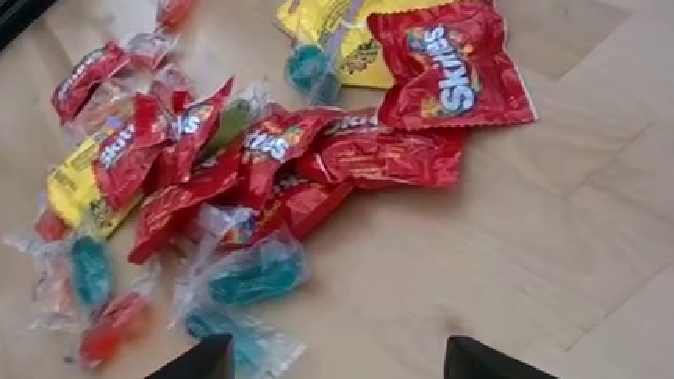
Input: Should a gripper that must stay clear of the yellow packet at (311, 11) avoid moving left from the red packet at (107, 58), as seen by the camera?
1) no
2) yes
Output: 1
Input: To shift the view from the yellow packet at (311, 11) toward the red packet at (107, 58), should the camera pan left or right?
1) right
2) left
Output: 2
